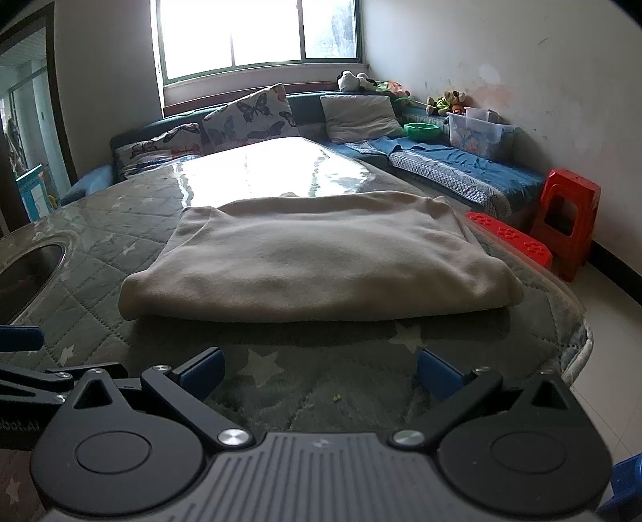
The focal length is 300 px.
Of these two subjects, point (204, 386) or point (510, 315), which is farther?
point (510, 315)

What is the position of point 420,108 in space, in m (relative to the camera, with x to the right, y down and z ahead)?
(0.764, -1.332, 1.973)

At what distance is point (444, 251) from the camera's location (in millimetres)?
194

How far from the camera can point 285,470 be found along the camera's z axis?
0.048 meters

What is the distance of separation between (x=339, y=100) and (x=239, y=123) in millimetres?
750

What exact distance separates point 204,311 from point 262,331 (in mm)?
37

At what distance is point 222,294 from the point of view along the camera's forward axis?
17.3 cm

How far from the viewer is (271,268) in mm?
189

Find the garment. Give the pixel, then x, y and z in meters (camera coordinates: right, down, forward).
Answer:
(321,265), at (-0.001, -0.008, 0.186)

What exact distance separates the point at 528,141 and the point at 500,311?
73.97 inches

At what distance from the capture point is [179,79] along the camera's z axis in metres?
1.988

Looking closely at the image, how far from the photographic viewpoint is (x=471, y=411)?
64 millimetres

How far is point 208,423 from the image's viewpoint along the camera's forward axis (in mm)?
61

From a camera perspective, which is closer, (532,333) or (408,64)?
(532,333)

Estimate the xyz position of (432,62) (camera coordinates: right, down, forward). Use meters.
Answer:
(0.862, -1.706, 1.778)

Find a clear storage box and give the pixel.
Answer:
(478,133)

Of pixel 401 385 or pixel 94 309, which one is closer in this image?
pixel 401 385

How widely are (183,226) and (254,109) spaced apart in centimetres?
182.7

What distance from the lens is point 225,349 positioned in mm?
166
